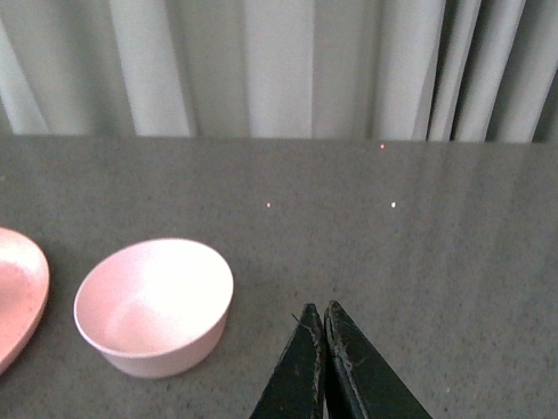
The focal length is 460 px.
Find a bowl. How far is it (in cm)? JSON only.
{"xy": [152, 305], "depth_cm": 39.2}
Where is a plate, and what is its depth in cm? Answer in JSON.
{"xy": [2, 270], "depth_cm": 42.7}
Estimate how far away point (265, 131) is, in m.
0.680
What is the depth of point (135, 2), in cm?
56.5
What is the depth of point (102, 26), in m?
0.616
